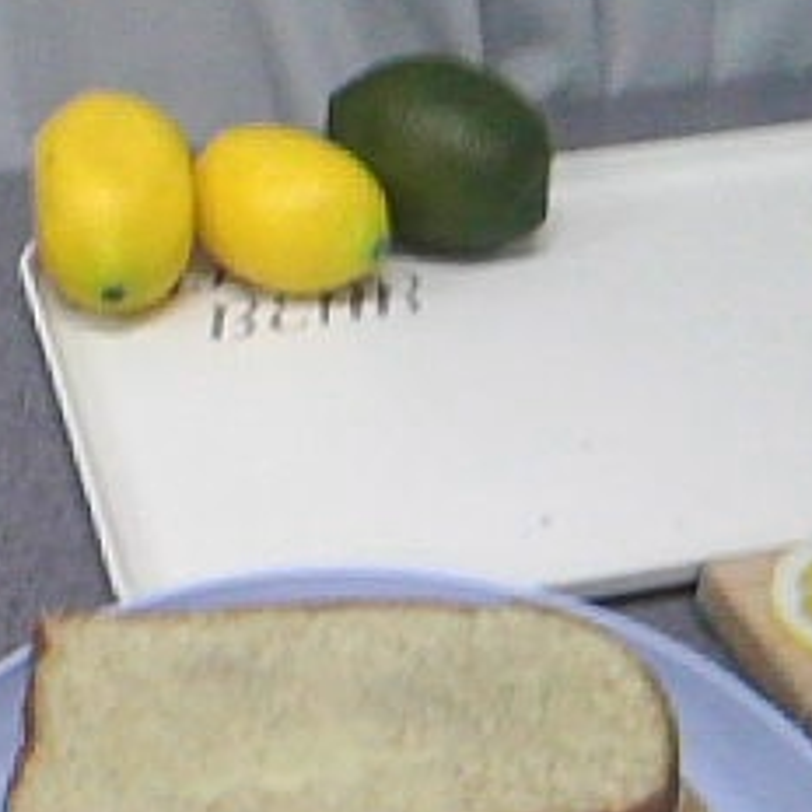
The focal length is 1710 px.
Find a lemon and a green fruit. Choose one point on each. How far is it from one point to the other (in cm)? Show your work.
Lemon: pixel (292, 211), depth ≈ 59.5 cm
Green fruit: pixel (453, 141), depth ≈ 60.6 cm
Offset in the image plane ≈ 6.3 cm
Depth offset = 60.6 - 59.5 = 1.1 cm
Straight-line distance = √(offset in the image plane² + depth offset²) = √(6.3² + 1.1²) = 6.4 cm
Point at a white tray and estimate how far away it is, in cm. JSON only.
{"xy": [617, 404], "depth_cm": 56.1}
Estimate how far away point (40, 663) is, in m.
0.391
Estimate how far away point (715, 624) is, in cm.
46.4
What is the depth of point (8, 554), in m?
0.514
